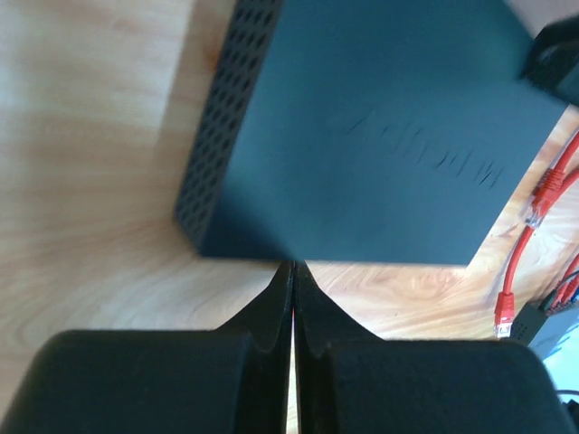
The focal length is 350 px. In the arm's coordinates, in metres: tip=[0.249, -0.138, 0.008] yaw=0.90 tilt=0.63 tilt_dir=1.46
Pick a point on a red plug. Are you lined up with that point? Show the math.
Red plug: pixel (505, 302)
Going straight down, the gripper lands at: (289, 264)
Offset right in the picture ≈ 0.208 m
Offset up in the picture ≈ -0.120 m
Picture right, in the arm's axes = (cos(yaw), sin(yaw)) = (cos(0.90), sin(0.90)) = (0.622, 0.783)
Picture up, in the arm's axes = (-sin(yaw), cos(yaw)) = (-0.783, 0.622)
Move = offset right × picture right + offset up × picture up = 0.208 × (0.622, 0.783) + (-0.120) × (-0.783, 0.622) = (0.223, 0.088) m
Goal = tip + move = (0.249, -0.138) + (0.223, 0.088) = (0.472, -0.050) m
Distance to move = √(0.223² + 0.088²) = 0.240 m
Lined up (within 0.02 m)? 0.240 ≥ 0.02, so no
